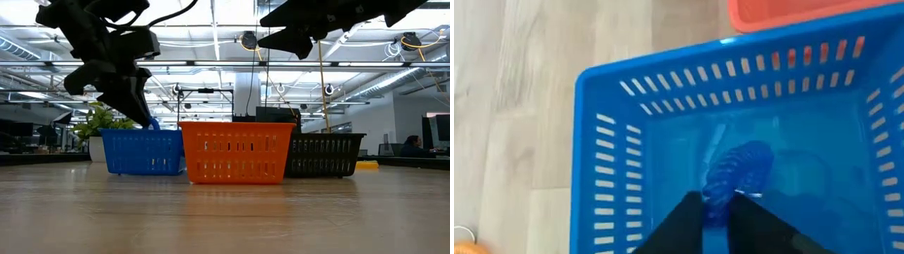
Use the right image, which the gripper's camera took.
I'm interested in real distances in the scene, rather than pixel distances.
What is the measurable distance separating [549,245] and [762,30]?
18.7 centimetres

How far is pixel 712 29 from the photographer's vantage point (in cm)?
21.2

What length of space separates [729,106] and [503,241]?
0.186 m

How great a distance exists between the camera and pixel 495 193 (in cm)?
23.5

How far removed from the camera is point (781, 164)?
0.174 m

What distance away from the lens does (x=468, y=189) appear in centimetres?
24.4

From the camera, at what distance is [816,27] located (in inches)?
5.11

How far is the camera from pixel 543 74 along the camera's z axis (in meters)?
0.249

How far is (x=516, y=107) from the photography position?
250mm

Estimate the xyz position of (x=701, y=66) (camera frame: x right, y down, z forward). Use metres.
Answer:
(0.011, -0.029, 0.153)

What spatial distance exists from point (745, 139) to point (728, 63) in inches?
1.80

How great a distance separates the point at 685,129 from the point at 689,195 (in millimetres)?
98

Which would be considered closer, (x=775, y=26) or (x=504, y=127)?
(x=775, y=26)

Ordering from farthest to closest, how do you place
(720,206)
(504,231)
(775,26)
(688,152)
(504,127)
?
(504,127) → (504,231) → (688,152) → (775,26) → (720,206)

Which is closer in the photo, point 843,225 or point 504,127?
point 843,225

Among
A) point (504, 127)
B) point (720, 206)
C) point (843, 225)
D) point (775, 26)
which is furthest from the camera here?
point (504, 127)

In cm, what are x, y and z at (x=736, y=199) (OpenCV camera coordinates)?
(1.8, 2.3, 9.7)

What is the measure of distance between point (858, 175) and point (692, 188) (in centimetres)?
9.0

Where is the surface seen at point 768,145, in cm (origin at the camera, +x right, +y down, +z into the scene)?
(5.0, 1.1, 17.7)

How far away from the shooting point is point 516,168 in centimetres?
23.4

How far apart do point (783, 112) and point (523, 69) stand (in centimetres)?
20.5

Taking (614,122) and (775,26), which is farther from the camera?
(614,122)

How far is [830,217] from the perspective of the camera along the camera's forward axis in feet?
0.524
